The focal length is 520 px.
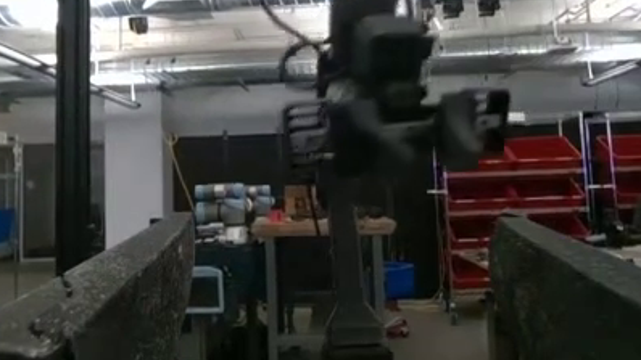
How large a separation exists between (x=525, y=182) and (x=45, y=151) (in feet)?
13.529

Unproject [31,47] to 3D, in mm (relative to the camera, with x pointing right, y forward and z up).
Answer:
(-2435, 4137, 1114)

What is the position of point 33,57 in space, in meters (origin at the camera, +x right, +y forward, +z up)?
(-2.404, 4.114, 1.025)

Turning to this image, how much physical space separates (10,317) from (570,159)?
4548mm

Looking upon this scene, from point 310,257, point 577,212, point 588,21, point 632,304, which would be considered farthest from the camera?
point 588,21

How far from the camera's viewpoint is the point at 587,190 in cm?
405.0

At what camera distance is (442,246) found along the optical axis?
4.032m

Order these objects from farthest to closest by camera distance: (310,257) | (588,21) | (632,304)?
1. (588,21)
2. (310,257)
3. (632,304)

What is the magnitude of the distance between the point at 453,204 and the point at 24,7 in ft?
11.348

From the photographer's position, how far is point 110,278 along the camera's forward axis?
0.238ft

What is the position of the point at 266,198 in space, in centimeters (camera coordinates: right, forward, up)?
(-35.1, 332.2, -11.5)

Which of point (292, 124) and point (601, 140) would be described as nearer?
point (292, 124)

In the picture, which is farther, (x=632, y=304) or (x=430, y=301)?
(x=430, y=301)

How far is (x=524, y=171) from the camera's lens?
13.541ft

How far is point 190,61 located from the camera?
183.37 inches

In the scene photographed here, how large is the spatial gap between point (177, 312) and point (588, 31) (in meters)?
5.220

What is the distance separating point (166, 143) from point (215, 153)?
552 mm

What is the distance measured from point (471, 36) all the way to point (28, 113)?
4065mm

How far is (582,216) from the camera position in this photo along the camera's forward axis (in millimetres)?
4003

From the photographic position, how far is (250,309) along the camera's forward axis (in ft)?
9.543

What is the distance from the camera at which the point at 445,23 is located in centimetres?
452.8

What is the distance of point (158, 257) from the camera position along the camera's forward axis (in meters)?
0.083

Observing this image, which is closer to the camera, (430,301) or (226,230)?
(226,230)
